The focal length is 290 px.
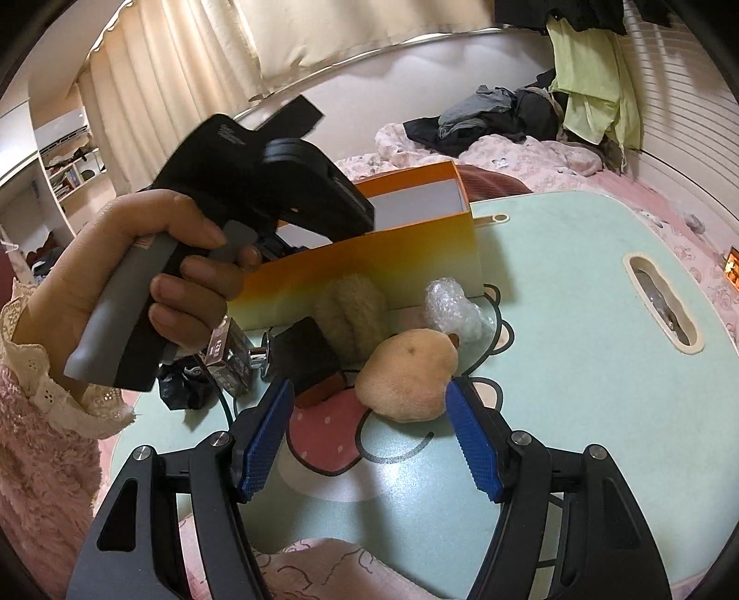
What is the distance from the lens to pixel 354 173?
37.55 inches

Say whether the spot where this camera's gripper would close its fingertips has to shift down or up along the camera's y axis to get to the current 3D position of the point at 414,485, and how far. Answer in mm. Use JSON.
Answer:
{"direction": "down", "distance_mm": 47}

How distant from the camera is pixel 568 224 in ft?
0.693

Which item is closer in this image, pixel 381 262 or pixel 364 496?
pixel 364 496

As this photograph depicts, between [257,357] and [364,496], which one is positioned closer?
[364,496]

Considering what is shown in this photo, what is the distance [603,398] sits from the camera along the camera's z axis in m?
0.104

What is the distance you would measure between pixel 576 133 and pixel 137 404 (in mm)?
1290

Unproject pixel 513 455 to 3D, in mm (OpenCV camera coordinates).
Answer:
(42, 41, 65)

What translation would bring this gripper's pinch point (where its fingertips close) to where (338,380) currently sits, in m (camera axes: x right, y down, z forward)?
(-0.018, 0.006, 0.037)

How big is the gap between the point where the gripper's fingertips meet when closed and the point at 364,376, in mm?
14

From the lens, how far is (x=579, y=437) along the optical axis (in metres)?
0.098

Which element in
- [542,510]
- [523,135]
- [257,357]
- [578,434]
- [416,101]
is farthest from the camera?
[416,101]

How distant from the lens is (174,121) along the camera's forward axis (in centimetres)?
109.9

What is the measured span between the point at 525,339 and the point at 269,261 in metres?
0.178

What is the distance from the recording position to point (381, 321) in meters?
0.175

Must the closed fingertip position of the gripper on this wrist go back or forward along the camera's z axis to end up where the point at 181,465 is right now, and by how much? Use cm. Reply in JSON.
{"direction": "back", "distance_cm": 7.0}

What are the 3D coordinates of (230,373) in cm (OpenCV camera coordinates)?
(-9.9, 4.6, 18.6)

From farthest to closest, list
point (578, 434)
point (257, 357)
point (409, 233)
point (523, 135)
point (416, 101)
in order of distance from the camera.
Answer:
point (416, 101)
point (523, 135)
point (257, 357)
point (409, 233)
point (578, 434)

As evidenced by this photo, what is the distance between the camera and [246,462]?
0.204 ft

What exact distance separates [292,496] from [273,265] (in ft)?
0.498

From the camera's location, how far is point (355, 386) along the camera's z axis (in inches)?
5.82

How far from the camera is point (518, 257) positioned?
20.6 centimetres

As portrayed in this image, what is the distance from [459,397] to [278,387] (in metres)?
0.067

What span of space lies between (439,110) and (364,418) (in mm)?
1312

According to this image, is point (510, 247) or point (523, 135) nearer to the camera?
point (510, 247)

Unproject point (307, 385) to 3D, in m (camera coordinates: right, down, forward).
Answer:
(-0.034, 0.044, 0.157)

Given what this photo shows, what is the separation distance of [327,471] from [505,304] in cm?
15.3
